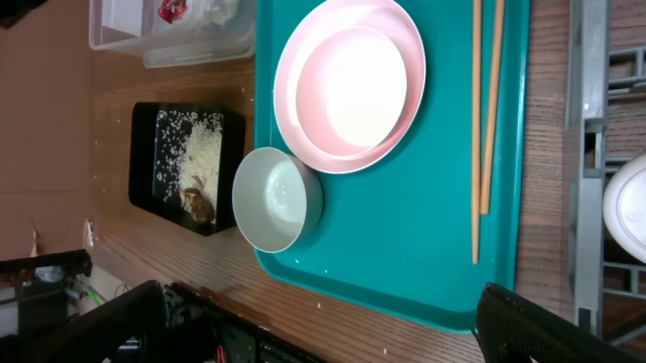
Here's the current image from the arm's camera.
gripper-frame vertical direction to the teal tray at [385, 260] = Down
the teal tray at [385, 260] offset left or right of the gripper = Right 6.6 cm
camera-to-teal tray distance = 33.8 cm
